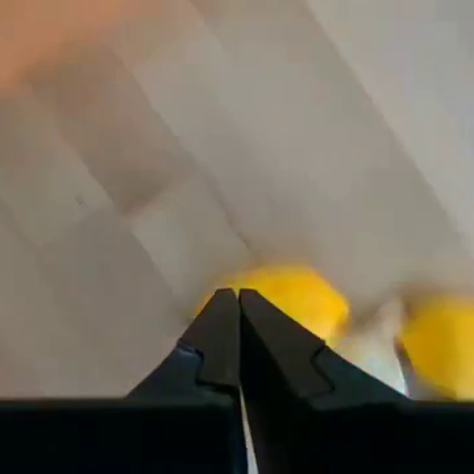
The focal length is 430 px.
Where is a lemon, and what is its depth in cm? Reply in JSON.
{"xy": [290, 295], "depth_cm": 20.4}
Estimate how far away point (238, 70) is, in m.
0.219
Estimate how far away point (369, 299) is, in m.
0.228
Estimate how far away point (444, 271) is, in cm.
22.6
